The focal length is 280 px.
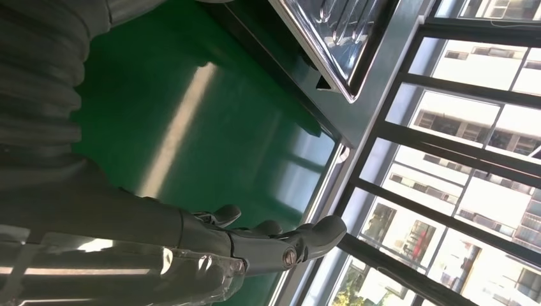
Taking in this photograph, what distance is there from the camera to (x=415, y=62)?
2326mm

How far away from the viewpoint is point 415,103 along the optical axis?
91.82 inches

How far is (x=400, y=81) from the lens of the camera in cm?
233.5

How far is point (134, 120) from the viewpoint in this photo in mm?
291

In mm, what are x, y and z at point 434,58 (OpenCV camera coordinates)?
(1417, -840, 2336)

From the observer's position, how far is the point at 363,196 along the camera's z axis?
89.51 inches

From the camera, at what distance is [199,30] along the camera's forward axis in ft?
1.015

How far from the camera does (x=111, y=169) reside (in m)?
0.290

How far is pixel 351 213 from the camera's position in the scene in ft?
7.422

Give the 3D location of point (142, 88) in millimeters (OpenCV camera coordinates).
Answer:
(-133, -71, 285)

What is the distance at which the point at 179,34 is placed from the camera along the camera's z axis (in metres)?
0.294

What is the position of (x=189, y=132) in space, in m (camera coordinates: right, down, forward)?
(-0.102, -0.030, 0.351)
